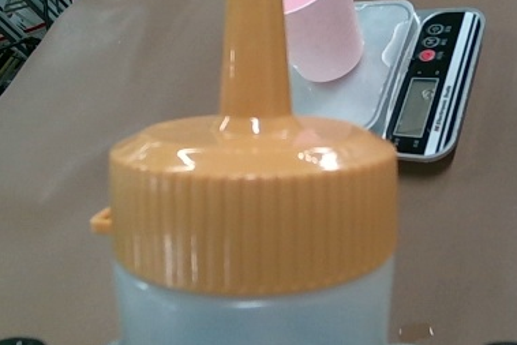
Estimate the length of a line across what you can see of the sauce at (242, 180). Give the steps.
Actual size ≈ 4.5 cm
Opposite edges: (109, 180), (396, 180)
Size in pixels = 396 − 109 = 287 px
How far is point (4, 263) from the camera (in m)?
0.50
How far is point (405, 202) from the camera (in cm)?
36.9
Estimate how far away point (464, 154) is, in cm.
37.2
